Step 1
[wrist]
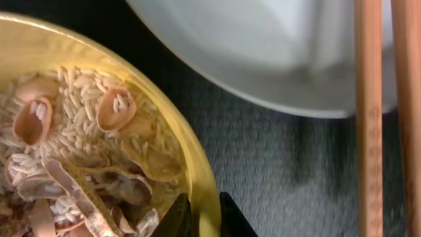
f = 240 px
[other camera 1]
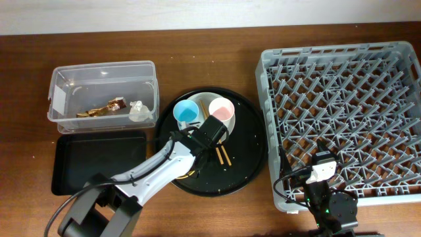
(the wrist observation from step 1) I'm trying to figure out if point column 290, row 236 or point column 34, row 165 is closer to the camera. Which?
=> point column 34, row 165
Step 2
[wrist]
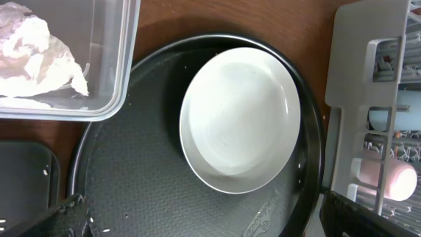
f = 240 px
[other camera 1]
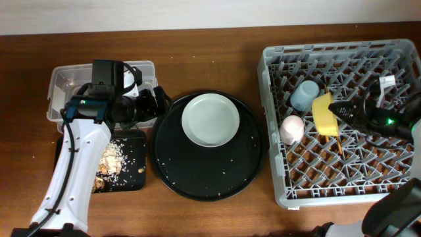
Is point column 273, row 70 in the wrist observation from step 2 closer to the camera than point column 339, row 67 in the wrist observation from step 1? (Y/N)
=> N
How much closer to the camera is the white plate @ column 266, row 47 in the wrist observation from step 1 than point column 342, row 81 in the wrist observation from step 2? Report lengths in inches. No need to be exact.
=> 11 in
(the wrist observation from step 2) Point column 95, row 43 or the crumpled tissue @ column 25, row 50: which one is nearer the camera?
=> the crumpled tissue @ column 25, row 50
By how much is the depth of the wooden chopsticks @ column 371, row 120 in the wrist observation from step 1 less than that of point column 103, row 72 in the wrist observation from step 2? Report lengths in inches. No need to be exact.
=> 6 in
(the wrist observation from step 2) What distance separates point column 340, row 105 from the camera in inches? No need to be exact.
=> around 15 in
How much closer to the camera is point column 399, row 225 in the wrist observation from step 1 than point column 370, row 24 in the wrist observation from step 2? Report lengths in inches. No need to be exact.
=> 9 in
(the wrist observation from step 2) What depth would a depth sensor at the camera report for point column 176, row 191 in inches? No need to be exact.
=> around 12 in
